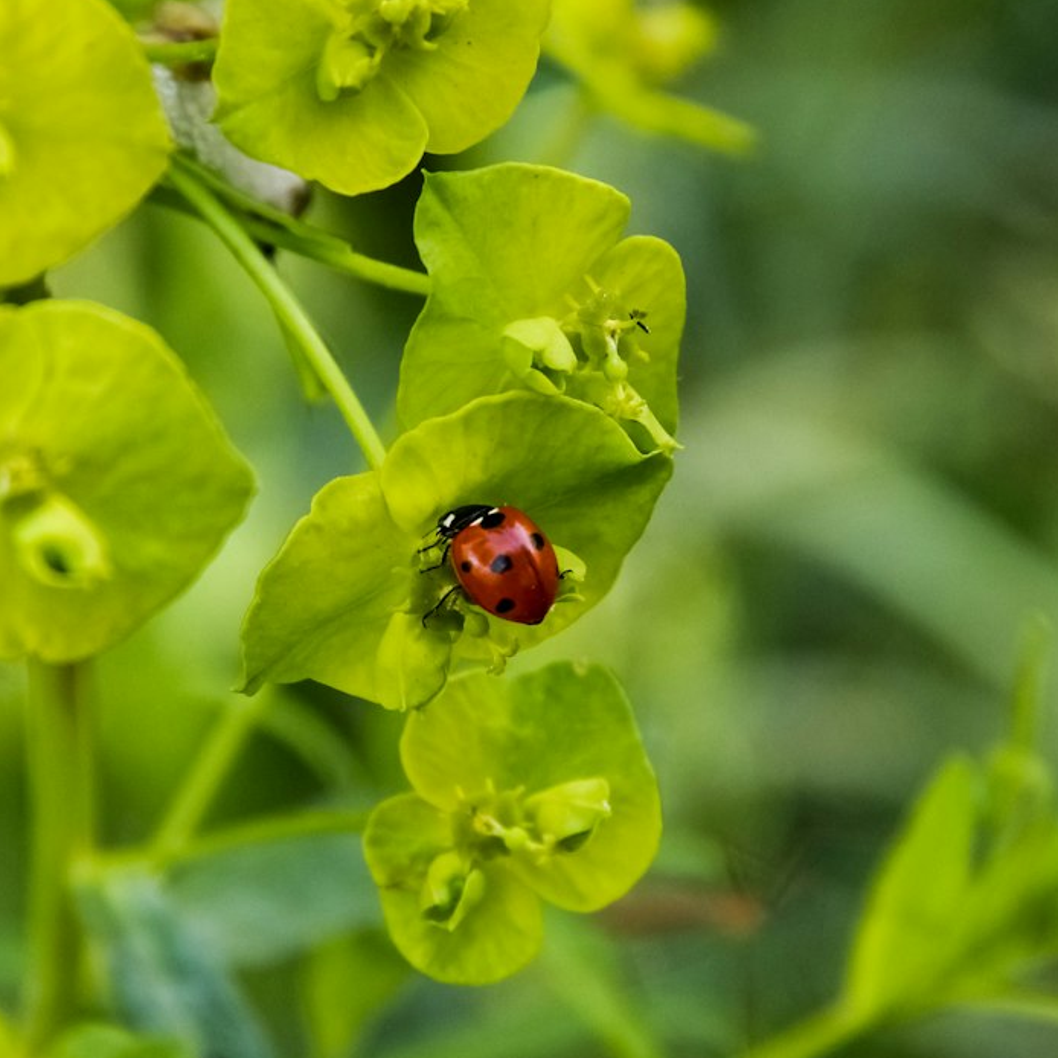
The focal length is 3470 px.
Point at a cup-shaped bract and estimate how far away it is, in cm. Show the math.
Position in the image: (392, 549)
Opposite edges: (246, 663), (628, 439)
Apparent size = √((628 - 246)² + (663 - 439)²) = 443 px
Actual size ≈ 2.0 cm
Depth = focal length × actual size / apparent size = 3470 × 2.0 / 443 = 15.7 cm
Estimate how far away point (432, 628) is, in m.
0.15
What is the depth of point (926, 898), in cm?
20.3
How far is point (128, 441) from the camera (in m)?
0.15
